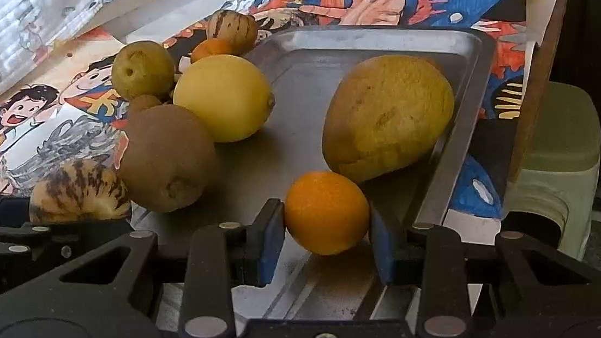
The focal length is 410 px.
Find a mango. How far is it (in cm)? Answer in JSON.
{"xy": [388, 114], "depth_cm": 17.2}
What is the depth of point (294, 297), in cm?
14.9
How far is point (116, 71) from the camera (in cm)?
28.8
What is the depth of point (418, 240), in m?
0.098
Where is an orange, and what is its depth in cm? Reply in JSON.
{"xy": [326, 211], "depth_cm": 13.1}
